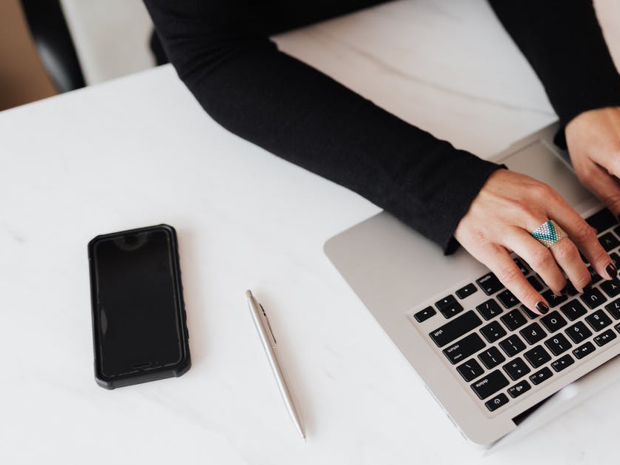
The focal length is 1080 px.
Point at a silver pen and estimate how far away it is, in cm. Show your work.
Pixel: (274, 359)
Endpoints: (248, 289), (303, 439)
Apparent size = √((303 − 248)² + (439 − 289)²) = 160 px
Actual size ≈ 13.0 cm
Depth = focal length × actual size ÷ apparent size = 1080 × 13.0 ÷ 160 = 87.8 cm
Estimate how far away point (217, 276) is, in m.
0.92
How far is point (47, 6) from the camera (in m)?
1.11
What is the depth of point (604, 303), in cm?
90.0
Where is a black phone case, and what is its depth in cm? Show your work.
Pixel: (178, 310)
Endpoints: (139, 383), (141, 228)
Apparent size = √((141 − 139)² + (383 − 228)²) = 155 px
Actual size ≈ 12.3 cm
Depth = focal length × actual size ÷ apparent size = 1080 × 12.3 ÷ 155 = 85.7 cm
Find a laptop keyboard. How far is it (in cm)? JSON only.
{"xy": [588, 313], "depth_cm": 89.4}
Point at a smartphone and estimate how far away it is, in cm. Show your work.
Pixel: (136, 306)
Endpoints: (134, 230), (138, 383)
Apparent size = √((138 − 134)² + (383 − 230)²) = 153 px
Actual size ≈ 12.5 cm
Depth = focal length × actual size ÷ apparent size = 1080 × 12.5 ÷ 153 = 88.2 cm
